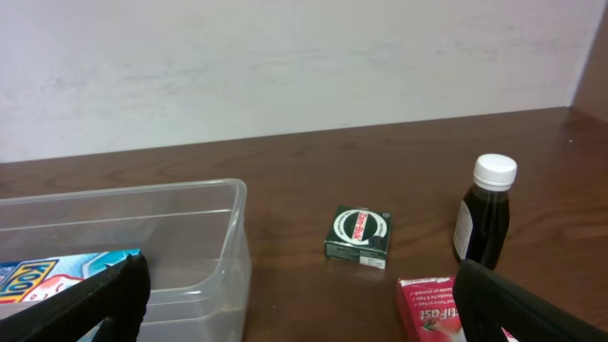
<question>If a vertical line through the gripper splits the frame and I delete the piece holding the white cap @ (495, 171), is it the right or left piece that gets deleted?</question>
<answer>right</answer>
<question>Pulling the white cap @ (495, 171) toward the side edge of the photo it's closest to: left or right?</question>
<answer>right</answer>
